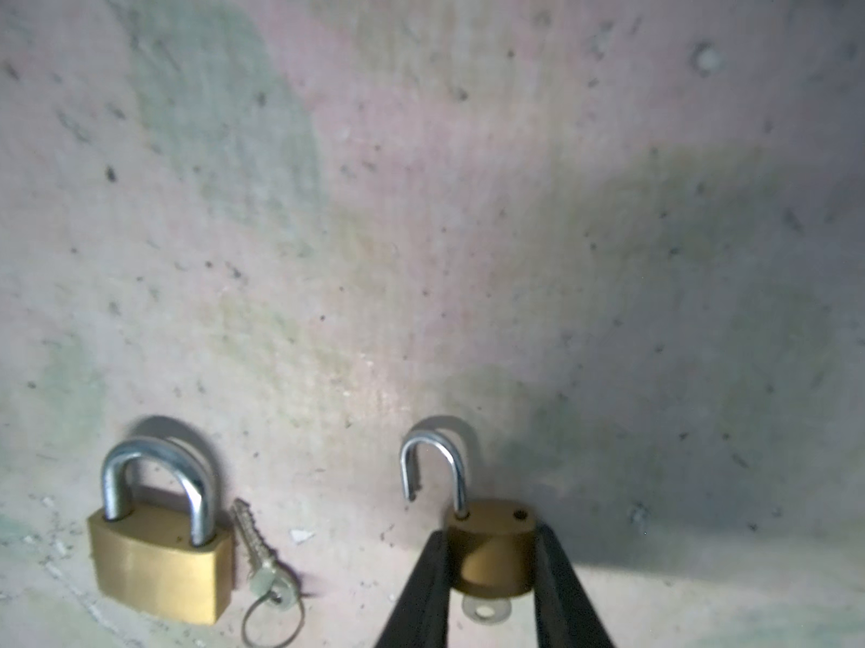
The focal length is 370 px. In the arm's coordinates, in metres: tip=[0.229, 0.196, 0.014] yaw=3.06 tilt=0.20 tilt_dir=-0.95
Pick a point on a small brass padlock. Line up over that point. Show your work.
Small brass padlock: at (489, 560)
Where the gripper would land: (482, 548)
Gap right in the picture ≈ 0.003 m
Gap up in the picture ≈ 0.005 m (measured parallel to the ground, though from here the point appears below the landing spot)
Picture right, in the arm's axes = (cos(yaw), sin(yaw)) = (cos(3.06), sin(3.06)) = (-0.997, 0.082)
Picture up, in the arm's axes = (-sin(yaw), cos(yaw)) = (-0.082, -0.997)
Move = gap right × picture right + gap up × picture up = 0.003 × (-0.997, 0.082) + 0.005 × (-0.082, -0.997) = (-0.003, -0.005) m
Target = tip + move = (0.229, 0.196) + (-0.003, -0.005) = (0.226, 0.191) m
Distance to move = √((-0.003)² + (-0.005)²) = 0.006 m
Lined up already (within 0.02 m)? 0.006 < 0.02, so yes
